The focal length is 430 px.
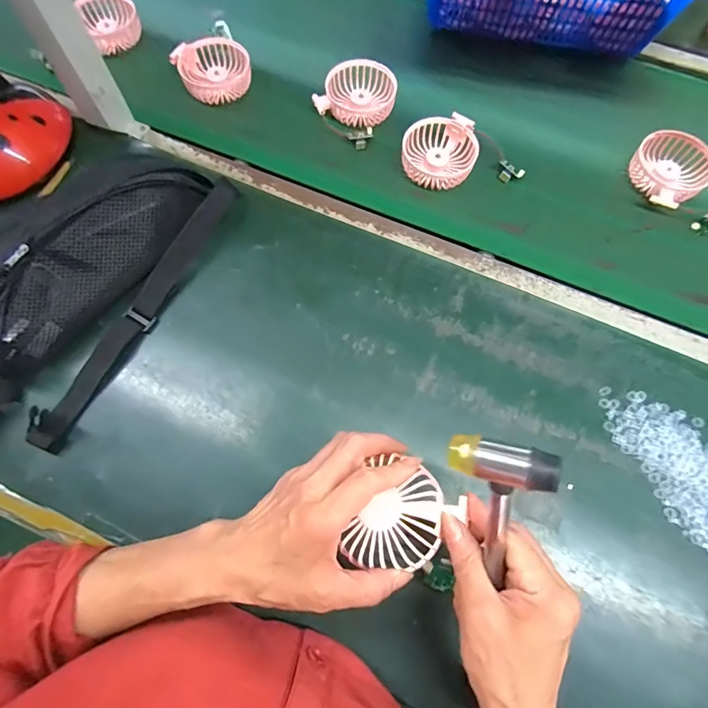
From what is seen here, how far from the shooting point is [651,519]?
15.34 inches

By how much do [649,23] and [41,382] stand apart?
82.4cm

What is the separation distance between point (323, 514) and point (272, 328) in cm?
22.5

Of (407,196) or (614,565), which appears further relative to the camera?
(407,196)

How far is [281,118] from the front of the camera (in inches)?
21.87

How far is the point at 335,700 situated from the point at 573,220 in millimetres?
525

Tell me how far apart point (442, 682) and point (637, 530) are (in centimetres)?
21.8

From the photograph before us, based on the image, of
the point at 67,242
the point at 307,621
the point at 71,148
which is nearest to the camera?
the point at 307,621

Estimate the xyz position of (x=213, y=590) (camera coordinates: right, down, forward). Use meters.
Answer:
(-0.092, 0.155, 0.279)

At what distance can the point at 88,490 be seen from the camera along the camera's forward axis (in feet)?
1.30

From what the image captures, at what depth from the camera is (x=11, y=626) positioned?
0.902 feet

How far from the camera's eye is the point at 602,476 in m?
0.40

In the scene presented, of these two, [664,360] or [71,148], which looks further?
[71,148]

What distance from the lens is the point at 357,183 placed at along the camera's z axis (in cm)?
54.2

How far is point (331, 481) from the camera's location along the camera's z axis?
0.29 m

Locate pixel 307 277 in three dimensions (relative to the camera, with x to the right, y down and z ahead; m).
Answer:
(-0.052, -0.085, 0.473)

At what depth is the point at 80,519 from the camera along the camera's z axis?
0.39 meters

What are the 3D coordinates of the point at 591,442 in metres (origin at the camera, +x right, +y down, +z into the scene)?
(0.229, 0.085, 0.411)

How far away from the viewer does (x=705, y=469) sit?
39.7 centimetres

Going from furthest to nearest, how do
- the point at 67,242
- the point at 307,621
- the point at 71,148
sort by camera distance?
1. the point at 71,148
2. the point at 67,242
3. the point at 307,621

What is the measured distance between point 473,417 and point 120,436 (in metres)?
0.34

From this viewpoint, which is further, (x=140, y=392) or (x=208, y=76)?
(x=208, y=76)

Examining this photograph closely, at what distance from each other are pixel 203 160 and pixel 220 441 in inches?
13.45
